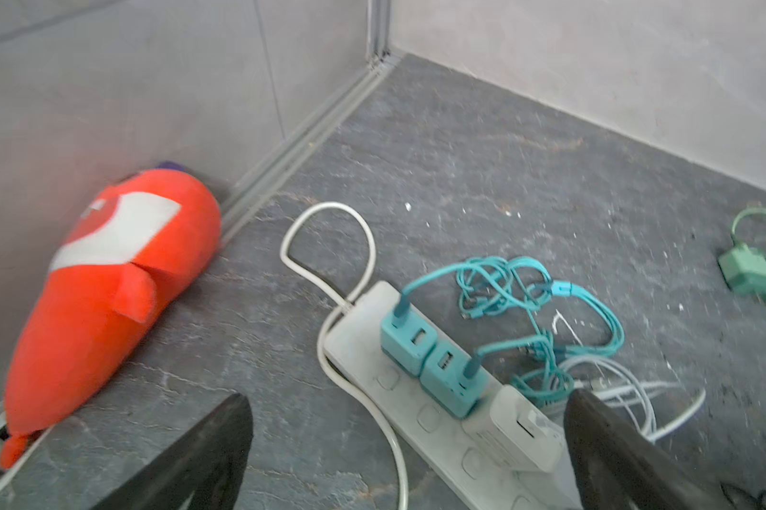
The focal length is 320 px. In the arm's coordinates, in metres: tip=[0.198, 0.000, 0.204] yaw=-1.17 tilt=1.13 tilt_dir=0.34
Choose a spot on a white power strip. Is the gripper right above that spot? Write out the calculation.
White power strip: at (490, 488)
Spot straight below the gripper: (374, 467)
Error right in the image ≈ 0.081 m
Error up in the image ≈ -0.013 m
Image right, in the arm's axes = (cos(yaw), sin(yaw)) = (cos(-1.17), sin(-1.17)) = (0.390, -0.921)
Image up, in the arm's axes = (-sin(yaw), cos(yaw)) = (0.921, 0.390)
Move = error right × image right + error up × image up = 0.081 × (0.390, -0.921) + (-0.013) × (0.921, 0.390) = (0.020, -0.080) m
New position = tip + move = (0.198, 0.000) + (0.020, -0.080) = (0.218, -0.080) m
Length of the move = √(0.020² + (-0.080)²) = 0.082 m
Lined up (within 0.02 m)? 0.082 ≥ 0.02, so no
